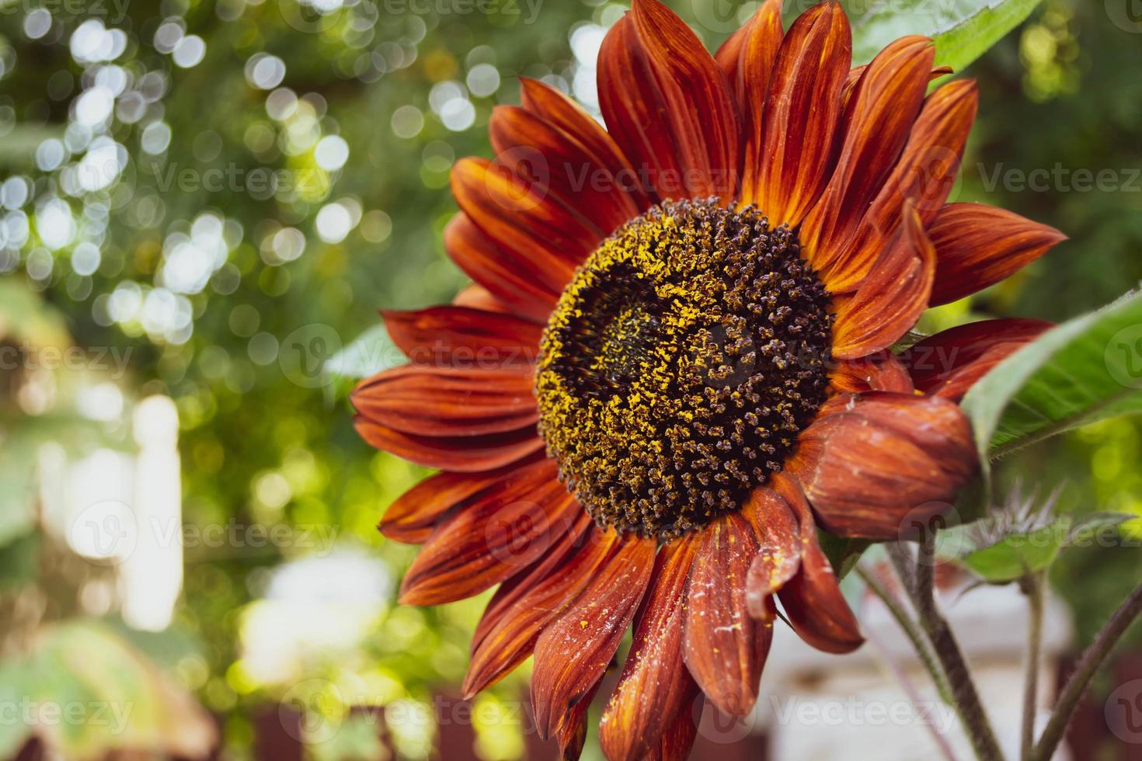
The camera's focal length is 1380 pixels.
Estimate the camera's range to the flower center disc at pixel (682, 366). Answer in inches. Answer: It's 10.5 in away.
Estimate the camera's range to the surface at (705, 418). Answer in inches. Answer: It's 10.4 in away.
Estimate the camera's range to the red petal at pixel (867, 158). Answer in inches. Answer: It's 9.4 in away.
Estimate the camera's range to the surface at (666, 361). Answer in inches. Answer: It's 10.6 in away.
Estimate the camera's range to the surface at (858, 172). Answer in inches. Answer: It's 9.5 in away.
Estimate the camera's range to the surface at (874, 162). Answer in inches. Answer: It's 9.4 in away.
